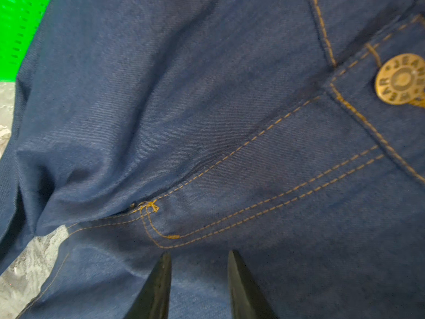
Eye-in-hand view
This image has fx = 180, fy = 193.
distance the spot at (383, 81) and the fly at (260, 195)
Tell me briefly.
Somewhere around 79mm.
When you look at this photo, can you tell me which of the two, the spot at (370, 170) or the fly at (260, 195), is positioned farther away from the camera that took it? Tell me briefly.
The fly at (260, 195), it's more distant.
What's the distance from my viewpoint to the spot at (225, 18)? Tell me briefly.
The spot at (225, 18) sits about 104mm away.
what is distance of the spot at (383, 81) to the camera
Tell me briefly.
85mm from the camera.
